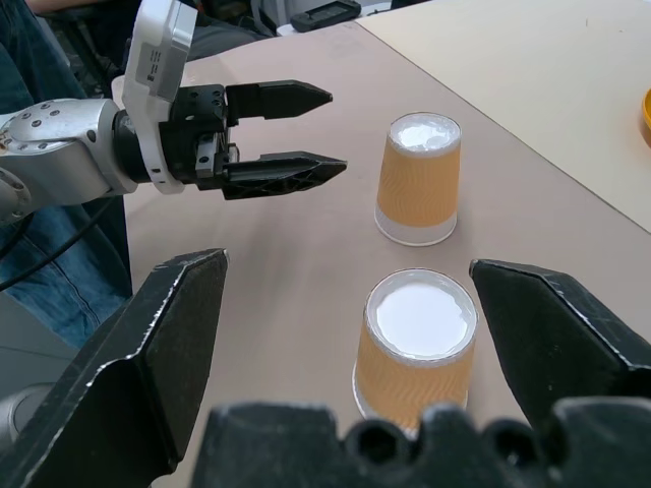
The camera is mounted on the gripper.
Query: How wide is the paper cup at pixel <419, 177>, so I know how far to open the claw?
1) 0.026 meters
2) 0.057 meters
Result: 2
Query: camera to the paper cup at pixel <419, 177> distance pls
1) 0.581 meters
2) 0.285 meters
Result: 2
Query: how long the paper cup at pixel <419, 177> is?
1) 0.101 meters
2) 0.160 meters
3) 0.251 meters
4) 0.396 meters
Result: 1
